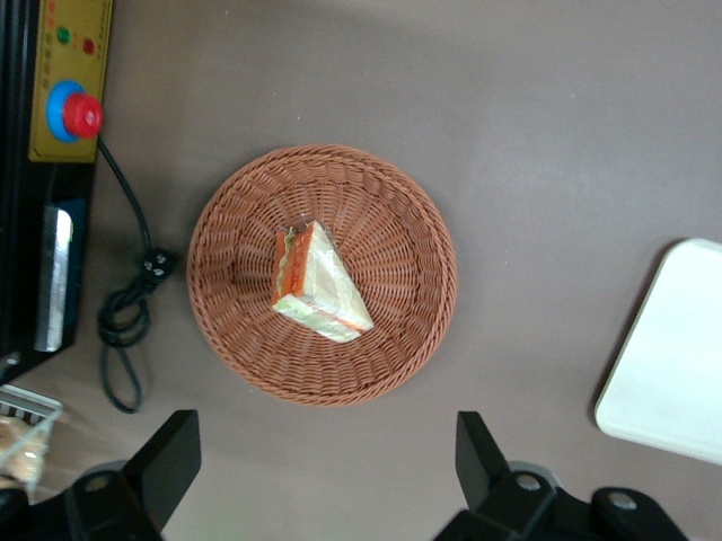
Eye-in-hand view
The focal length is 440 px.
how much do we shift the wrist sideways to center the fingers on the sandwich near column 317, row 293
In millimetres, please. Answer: Roughly 30 mm left for the sandwich near column 317, row 293.
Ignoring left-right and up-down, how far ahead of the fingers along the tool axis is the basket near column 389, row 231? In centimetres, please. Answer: Close to 34.7 cm.
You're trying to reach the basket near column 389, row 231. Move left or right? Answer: The answer is right.
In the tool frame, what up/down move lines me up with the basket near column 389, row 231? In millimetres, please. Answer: Shift 47 mm up.
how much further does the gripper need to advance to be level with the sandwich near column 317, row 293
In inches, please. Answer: 9.8 in in the pointing direction.
